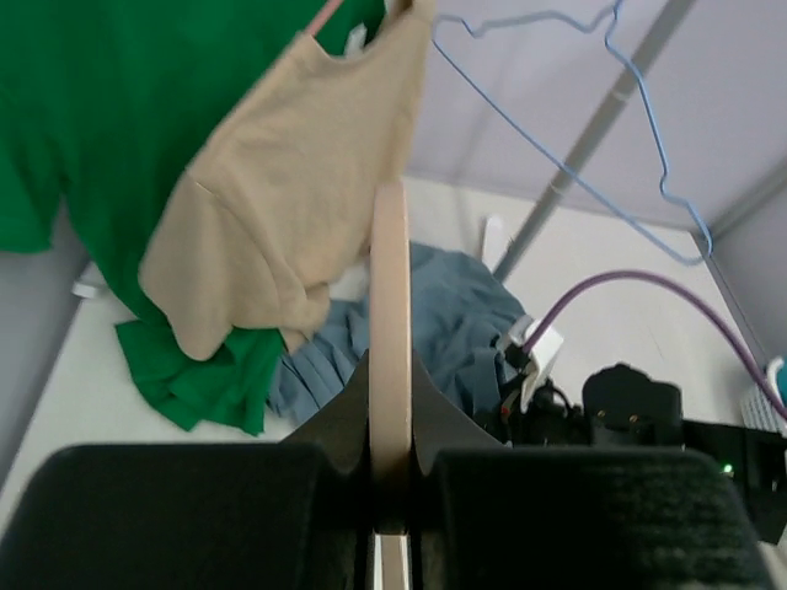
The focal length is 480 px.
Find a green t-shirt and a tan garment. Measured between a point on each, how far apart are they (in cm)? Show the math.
Green t-shirt: at (118, 86), depth ≈ 42.0 cm
Tan garment: at (266, 220), depth ≈ 43.3 cm
Offset across the image ≈ 17.3 cm
Depth offset = 43.3 − 42.0 = 1.3 cm
Total distance = √(offset across the image² + depth offset²) = √(17.3² + 1.3²) = 17.3 cm
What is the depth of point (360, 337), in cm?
64.4
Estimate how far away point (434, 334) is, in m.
0.672
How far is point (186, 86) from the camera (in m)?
0.463
